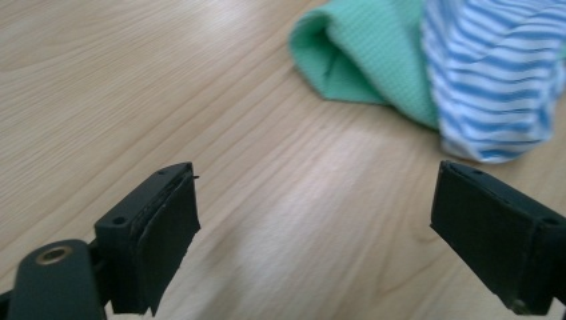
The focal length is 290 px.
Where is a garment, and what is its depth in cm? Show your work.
Pixel: (354, 40)
Opposite edges: (297, 64), (423, 64)
Size in pixels = 423 − 297 = 126 px
True size ≈ 6.5 cm
Depth = focal length × true size / size in pixels = 290 × 6.5 / 126 = 15.0 cm
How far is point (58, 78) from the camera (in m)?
0.168
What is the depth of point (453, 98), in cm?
14.4
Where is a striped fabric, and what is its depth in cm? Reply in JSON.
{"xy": [494, 40], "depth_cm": 16.1}
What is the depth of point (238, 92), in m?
0.161
